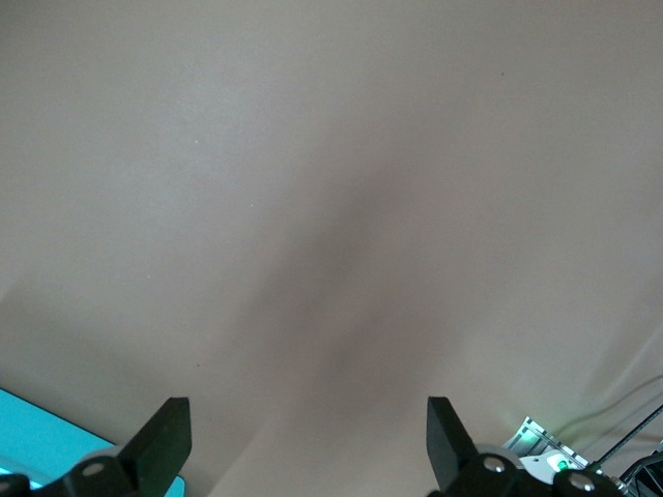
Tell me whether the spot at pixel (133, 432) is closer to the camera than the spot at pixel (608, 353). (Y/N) Y
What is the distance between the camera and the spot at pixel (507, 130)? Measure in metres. About 0.517 m
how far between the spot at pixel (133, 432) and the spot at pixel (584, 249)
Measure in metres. About 0.663 m
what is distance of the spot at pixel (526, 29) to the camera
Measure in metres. About 0.495 m
